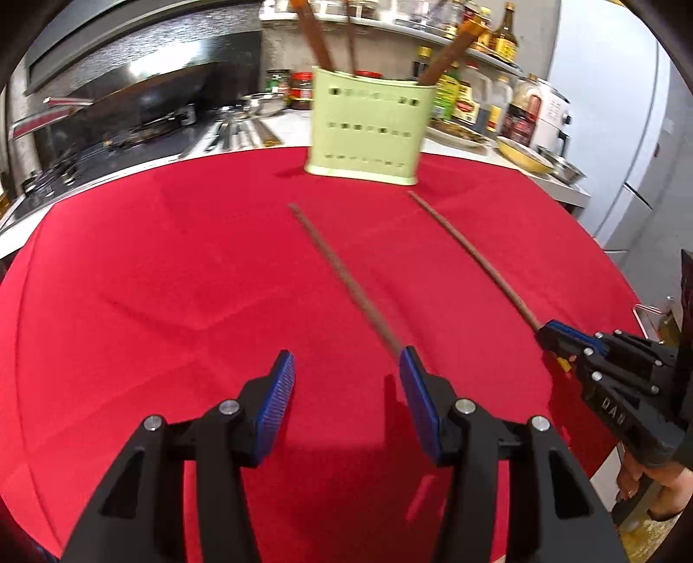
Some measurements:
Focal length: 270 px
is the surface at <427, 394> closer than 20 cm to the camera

yes

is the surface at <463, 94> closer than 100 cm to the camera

yes

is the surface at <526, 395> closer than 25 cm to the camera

yes

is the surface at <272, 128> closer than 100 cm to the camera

yes

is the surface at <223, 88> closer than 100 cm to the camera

yes

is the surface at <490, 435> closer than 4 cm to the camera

no

